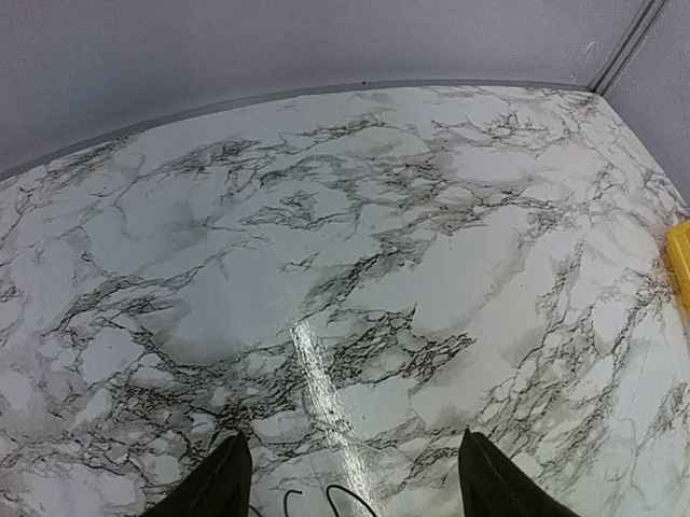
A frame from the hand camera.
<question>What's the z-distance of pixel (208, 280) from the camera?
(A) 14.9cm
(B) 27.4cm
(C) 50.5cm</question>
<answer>B</answer>
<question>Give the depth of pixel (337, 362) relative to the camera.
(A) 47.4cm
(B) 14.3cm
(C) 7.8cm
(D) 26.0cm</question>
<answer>D</answer>
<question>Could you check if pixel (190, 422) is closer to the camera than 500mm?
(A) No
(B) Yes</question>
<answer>B</answer>
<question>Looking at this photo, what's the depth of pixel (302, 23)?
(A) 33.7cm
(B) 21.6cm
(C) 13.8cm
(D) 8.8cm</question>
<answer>A</answer>
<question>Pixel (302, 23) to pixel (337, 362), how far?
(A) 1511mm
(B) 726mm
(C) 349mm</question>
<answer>C</answer>
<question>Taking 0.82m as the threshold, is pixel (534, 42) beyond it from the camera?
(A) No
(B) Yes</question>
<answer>A</answer>
